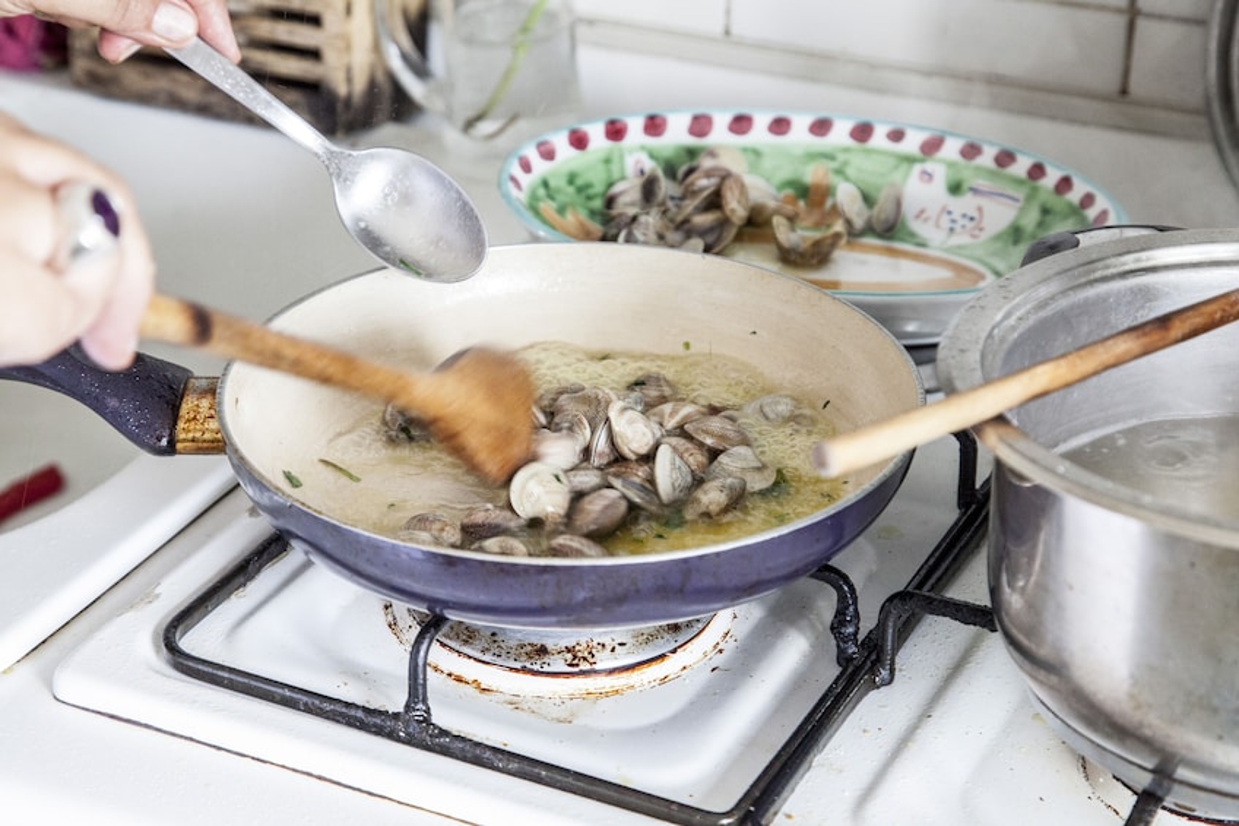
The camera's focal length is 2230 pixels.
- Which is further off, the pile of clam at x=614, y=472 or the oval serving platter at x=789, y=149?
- the oval serving platter
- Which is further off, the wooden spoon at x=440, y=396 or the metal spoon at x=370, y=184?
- the metal spoon
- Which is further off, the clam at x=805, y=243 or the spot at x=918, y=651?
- the clam at x=805, y=243
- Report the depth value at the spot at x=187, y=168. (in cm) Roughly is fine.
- 132 cm
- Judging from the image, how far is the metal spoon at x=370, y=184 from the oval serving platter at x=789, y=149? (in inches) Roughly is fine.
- 10 in
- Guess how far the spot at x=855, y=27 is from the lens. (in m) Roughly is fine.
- 1.22 m
